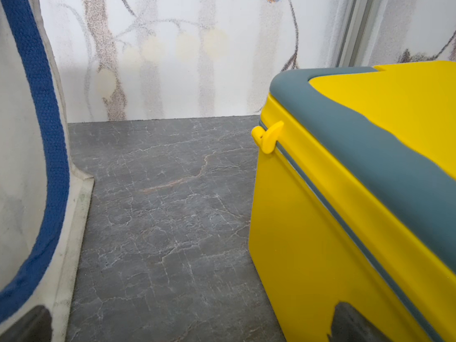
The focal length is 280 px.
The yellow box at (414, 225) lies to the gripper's right.
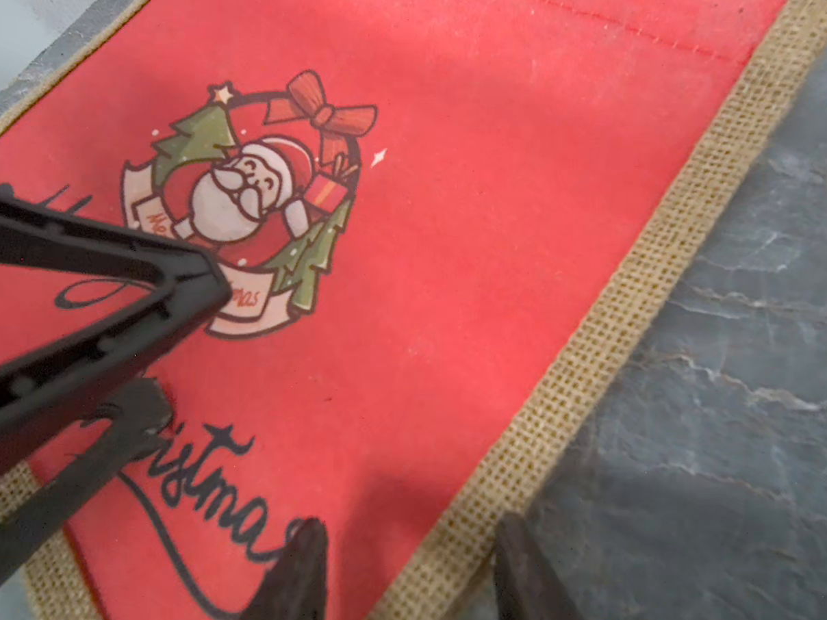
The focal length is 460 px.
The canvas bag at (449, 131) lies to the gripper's right.
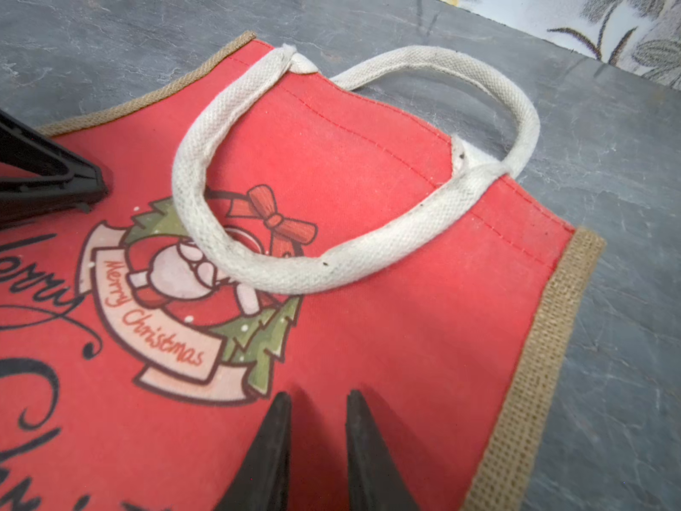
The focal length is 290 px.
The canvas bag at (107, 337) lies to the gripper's left.
